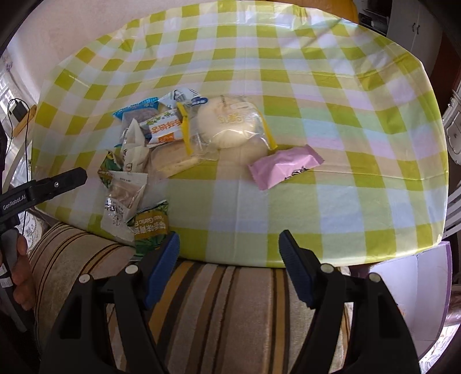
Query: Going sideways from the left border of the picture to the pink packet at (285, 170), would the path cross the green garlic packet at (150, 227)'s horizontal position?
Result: yes
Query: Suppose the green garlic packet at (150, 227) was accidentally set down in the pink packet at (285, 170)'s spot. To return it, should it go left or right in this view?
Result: left
